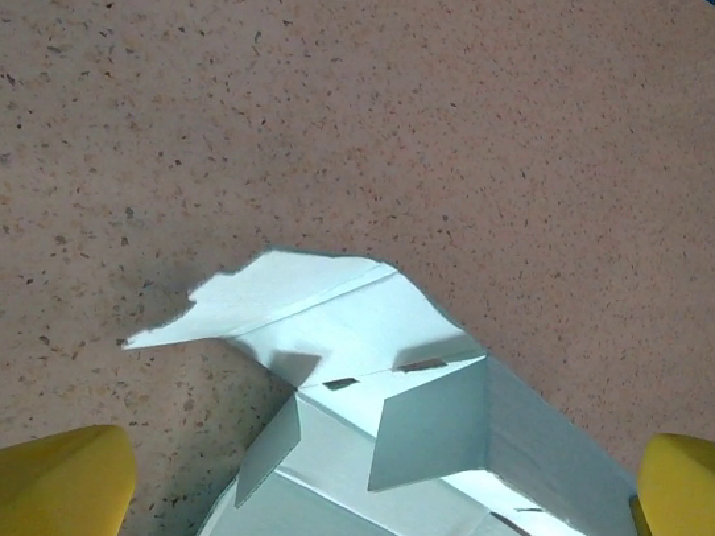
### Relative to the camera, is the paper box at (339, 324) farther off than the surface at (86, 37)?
No.

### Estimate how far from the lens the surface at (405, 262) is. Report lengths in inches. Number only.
11.2

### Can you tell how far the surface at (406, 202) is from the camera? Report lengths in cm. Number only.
28.7

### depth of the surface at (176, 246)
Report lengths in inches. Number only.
8.7

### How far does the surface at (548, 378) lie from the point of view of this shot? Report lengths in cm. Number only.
34.5

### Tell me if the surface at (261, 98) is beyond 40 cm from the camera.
No.

